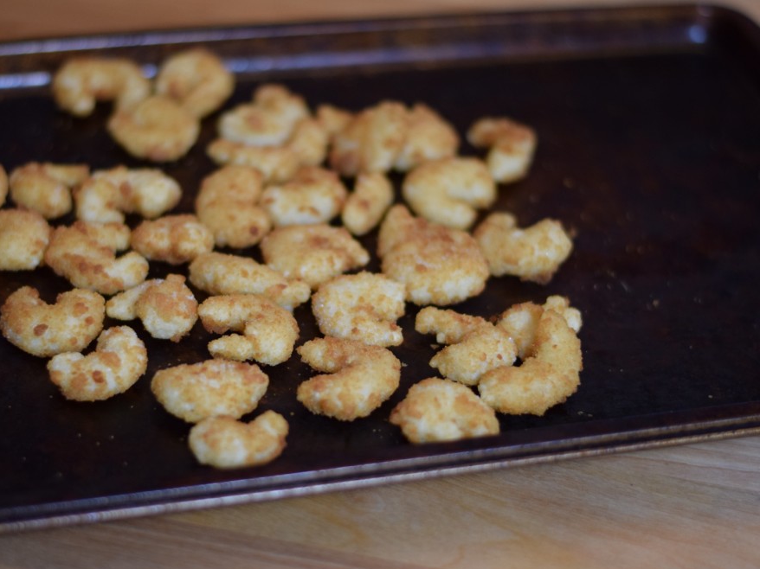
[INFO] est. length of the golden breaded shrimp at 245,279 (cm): 5.2
